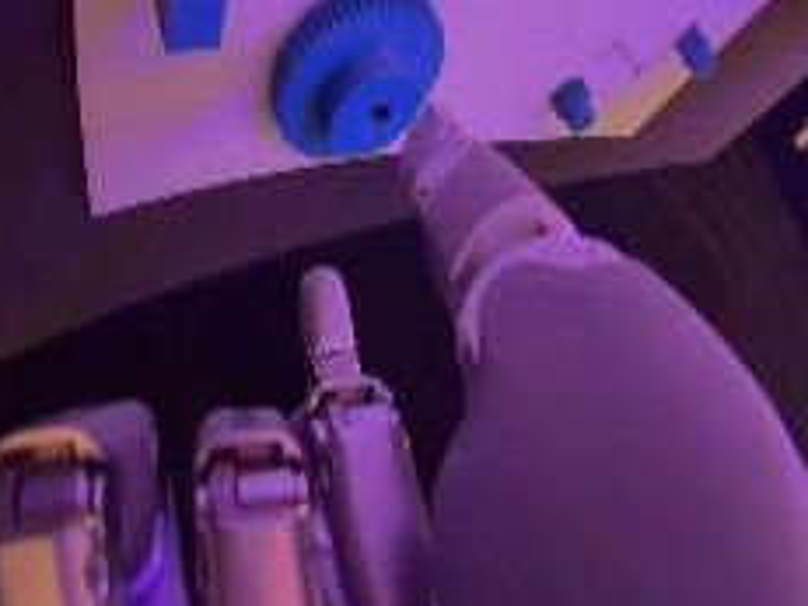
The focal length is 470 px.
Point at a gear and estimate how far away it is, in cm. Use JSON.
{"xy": [358, 64], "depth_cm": 12.9}
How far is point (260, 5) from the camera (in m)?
0.111
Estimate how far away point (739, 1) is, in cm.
25.2
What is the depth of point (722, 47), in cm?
31.2
